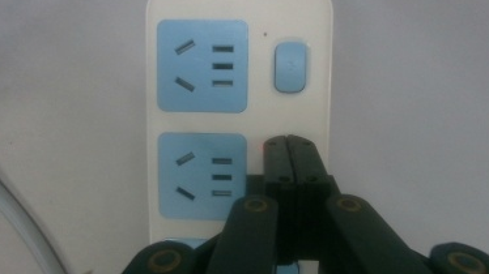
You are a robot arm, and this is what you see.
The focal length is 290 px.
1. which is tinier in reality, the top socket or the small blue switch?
small blue switch
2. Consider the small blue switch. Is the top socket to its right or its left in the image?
left
